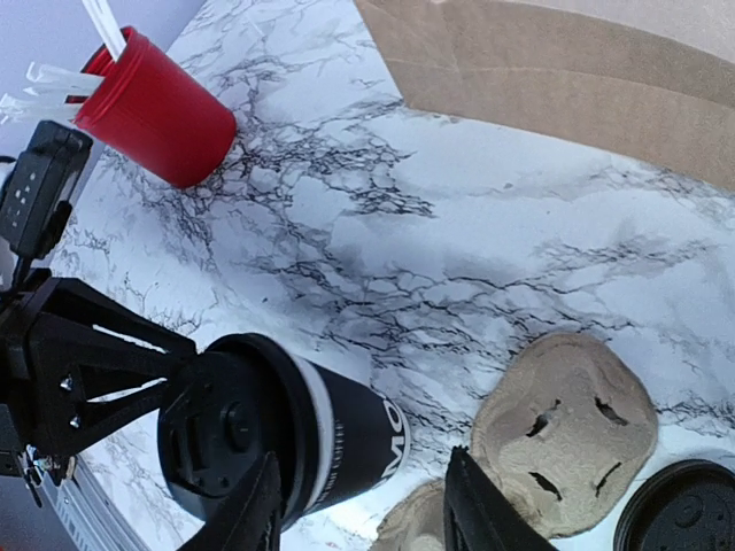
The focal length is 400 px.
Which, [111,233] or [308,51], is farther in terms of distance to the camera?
[111,233]

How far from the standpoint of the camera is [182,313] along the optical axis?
1.114 feet

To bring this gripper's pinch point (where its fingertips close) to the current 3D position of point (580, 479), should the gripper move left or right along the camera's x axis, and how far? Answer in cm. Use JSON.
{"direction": "right", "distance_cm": 10.2}

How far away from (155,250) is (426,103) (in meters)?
0.305

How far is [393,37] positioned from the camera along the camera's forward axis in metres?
0.227

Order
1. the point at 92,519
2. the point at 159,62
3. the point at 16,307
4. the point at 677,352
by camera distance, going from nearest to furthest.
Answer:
the point at 16,307 < the point at 677,352 < the point at 159,62 < the point at 92,519

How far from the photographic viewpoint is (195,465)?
134 millimetres

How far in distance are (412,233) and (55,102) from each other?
302 millimetres

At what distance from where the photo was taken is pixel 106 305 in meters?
0.168

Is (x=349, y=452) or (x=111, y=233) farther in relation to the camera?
(x=111, y=233)

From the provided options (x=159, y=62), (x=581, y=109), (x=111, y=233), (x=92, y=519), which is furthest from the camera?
(x=111, y=233)

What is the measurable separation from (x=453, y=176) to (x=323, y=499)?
8.79 inches

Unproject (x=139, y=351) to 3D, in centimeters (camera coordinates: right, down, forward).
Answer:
(-9.5, 3.5, 15.3)

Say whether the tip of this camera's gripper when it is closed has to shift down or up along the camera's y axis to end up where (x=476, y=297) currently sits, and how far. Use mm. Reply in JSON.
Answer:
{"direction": "up", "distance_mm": 35}

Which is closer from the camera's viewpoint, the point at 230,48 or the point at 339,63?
the point at 339,63

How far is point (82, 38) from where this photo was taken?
454 millimetres

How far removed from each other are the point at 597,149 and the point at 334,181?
203 mm

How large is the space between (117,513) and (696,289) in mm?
536

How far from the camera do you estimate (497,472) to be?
0.190 metres

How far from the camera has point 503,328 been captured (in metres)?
0.230

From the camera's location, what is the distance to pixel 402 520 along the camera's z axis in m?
0.211

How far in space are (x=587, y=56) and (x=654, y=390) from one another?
0.194 meters

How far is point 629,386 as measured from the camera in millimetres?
183

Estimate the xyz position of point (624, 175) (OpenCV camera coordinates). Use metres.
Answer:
(0.181, -0.066, 0.223)

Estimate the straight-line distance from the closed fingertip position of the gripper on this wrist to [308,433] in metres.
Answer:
0.041

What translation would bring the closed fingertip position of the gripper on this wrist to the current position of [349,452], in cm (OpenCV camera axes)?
(-0.5, 2.2, 5.7)

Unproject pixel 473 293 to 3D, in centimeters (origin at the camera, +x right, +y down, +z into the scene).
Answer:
(7.3, 1.4, 24.4)
